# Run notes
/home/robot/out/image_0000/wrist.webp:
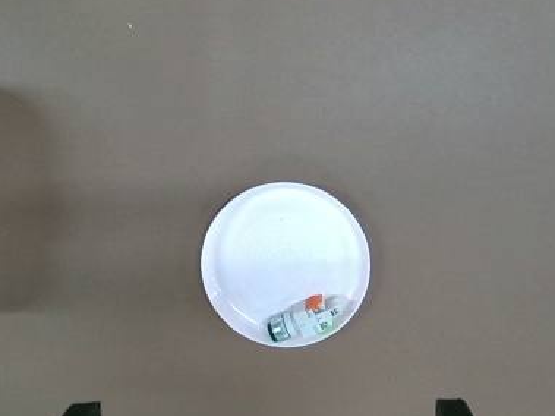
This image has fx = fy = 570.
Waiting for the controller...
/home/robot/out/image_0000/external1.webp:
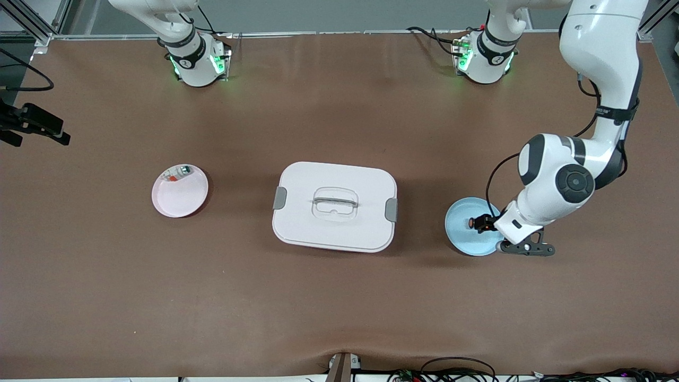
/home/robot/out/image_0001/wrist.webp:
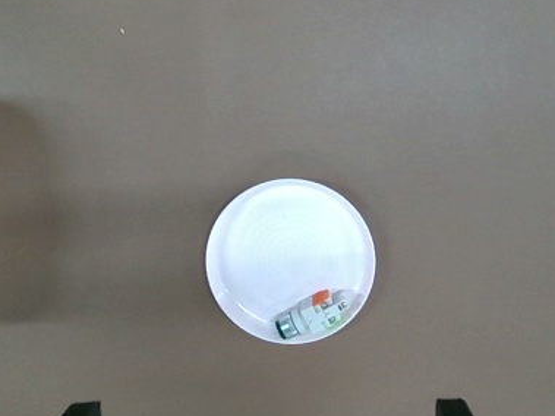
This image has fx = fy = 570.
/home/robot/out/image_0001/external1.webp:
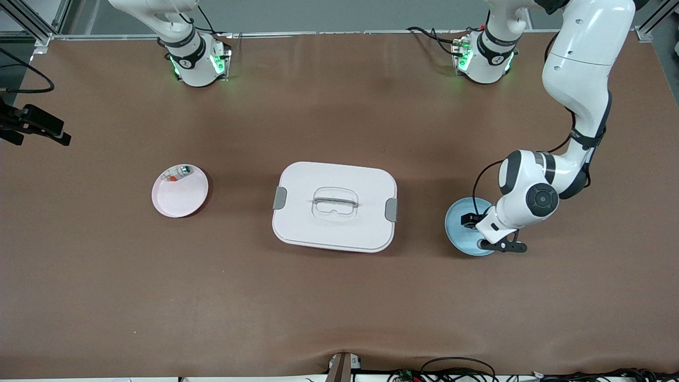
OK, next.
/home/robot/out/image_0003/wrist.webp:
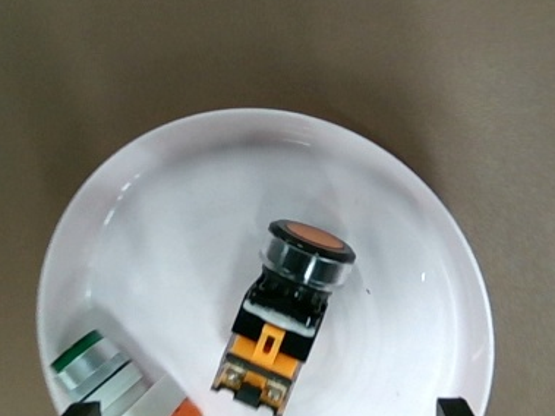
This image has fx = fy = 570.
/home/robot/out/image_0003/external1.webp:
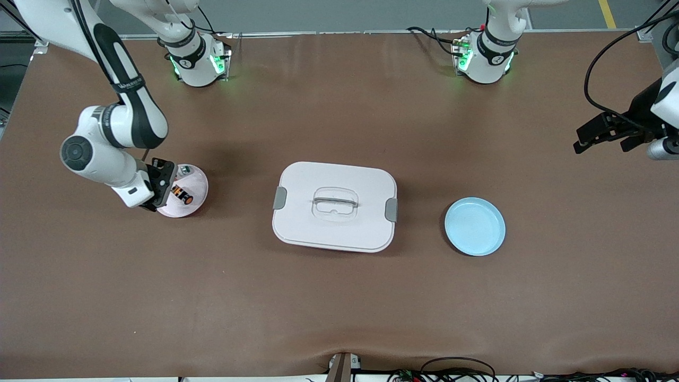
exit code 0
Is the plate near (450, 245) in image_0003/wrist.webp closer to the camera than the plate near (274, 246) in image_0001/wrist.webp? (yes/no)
Yes.

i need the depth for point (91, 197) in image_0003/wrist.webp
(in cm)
23.5cm.

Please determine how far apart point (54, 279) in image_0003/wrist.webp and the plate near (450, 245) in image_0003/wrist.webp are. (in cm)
16.2cm.

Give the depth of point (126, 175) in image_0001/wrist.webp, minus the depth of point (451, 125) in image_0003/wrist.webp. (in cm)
41.9cm.

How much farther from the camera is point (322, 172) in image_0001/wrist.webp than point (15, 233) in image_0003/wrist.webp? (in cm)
35.6cm.

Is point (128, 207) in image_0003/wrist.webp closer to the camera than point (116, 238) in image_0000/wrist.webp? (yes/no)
Yes.

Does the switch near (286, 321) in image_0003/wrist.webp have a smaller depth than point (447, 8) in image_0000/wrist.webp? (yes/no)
Yes.

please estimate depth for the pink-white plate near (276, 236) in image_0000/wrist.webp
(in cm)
62.9cm.

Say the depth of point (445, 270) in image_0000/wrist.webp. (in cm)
62.2cm.

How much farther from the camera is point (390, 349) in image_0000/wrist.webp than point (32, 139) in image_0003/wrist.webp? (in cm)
38.8cm.

